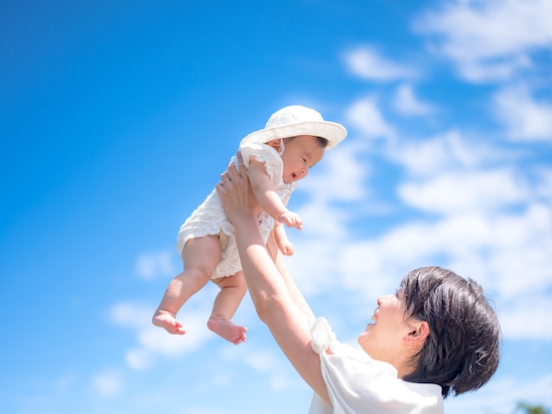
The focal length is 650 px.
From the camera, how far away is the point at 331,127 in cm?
431

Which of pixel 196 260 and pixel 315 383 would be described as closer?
pixel 315 383

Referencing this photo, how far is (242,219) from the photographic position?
3756mm

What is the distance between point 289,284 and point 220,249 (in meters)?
0.49

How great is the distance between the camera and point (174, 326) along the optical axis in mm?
3726

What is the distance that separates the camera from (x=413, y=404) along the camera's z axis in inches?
121

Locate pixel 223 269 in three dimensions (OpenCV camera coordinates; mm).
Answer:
(-339, 407, 4249)

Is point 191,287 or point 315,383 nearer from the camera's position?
point 315,383

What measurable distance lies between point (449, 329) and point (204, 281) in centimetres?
149

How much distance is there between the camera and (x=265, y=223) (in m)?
4.14

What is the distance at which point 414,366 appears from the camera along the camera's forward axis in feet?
11.4

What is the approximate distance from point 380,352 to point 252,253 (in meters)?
0.87

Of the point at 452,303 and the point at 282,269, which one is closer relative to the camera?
the point at 452,303

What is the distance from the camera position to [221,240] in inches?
165

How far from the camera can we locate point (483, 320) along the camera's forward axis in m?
3.41

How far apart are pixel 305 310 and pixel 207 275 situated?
64 cm

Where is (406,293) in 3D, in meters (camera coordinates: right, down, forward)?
(0.71, 0.47, 3.55)

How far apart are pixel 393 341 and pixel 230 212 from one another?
119 centimetres

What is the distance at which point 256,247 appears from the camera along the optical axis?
347 centimetres

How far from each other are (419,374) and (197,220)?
66.0 inches

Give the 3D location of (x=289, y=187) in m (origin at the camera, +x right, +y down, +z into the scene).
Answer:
(0.09, -0.13, 4.32)
